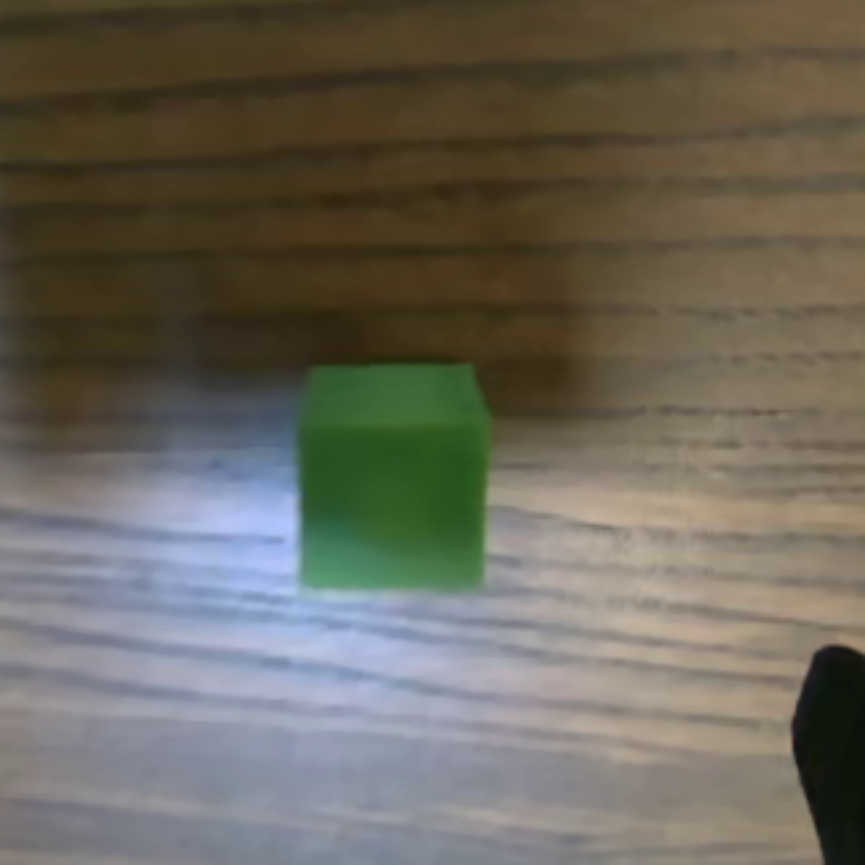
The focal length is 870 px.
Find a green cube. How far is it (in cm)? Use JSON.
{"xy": [392, 477], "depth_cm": 11.9}
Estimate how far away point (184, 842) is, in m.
0.172
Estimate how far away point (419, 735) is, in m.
0.164
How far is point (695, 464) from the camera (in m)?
0.146
